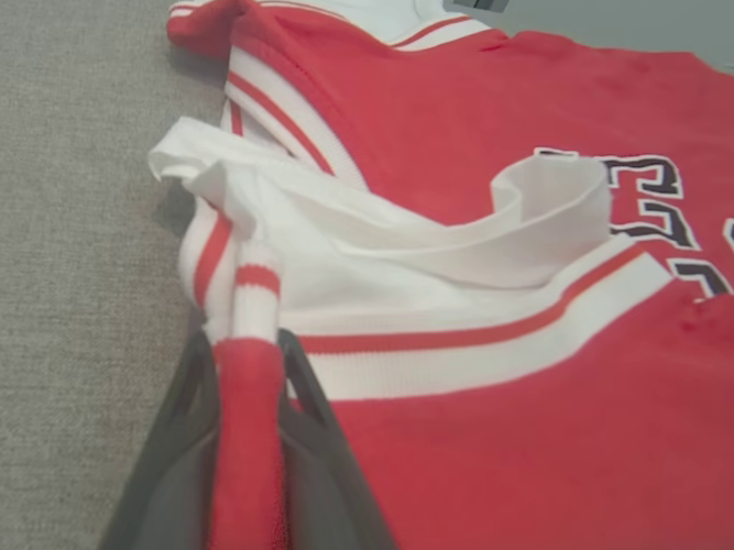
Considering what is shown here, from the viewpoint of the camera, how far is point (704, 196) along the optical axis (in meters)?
0.243

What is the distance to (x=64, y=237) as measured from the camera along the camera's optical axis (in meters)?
0.135

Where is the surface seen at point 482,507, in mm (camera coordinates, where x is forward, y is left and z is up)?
(120, -23, -48)

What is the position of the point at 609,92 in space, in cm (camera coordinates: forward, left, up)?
(28.0, -11.1, 8.5)

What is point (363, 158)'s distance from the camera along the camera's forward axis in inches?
6.96

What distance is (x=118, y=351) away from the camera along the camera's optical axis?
0.121 metres

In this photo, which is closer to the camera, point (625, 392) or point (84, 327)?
point (84, 327)

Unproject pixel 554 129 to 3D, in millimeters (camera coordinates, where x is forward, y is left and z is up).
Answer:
(239, -74, 59)

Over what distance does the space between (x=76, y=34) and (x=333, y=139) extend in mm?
124

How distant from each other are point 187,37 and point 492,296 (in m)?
0.145

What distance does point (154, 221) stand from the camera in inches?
5.83

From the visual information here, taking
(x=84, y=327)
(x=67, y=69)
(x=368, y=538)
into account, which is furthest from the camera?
(x=67, y=69)

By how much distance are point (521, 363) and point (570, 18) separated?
0.692 metres

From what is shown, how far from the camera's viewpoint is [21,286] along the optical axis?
123mm

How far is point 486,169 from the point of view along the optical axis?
201 mm

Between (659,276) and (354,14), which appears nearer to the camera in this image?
(659,276)

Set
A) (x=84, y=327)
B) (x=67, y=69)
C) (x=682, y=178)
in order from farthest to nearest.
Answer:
(x=682, y=178) → (x=67, y=69) → (x=84, y=327)

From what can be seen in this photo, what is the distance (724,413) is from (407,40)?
181 mm

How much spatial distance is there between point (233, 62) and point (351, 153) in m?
0.053

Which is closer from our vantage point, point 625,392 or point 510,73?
point 625,392

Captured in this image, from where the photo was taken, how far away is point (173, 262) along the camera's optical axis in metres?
0.141

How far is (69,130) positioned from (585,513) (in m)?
0.177

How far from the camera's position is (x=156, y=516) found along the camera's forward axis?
0.060 m
